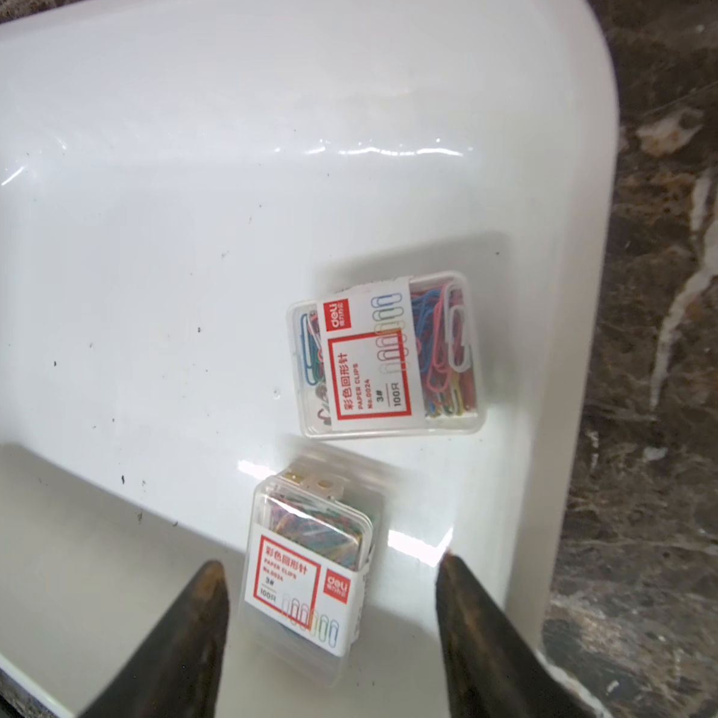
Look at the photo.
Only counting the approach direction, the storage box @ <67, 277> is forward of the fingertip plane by 17.5 centimetres.
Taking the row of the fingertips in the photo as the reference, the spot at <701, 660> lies below it.
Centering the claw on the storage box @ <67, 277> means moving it 16.2 centimetres to the left and 1.7 centimetres up.
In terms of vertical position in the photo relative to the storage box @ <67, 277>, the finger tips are further down.
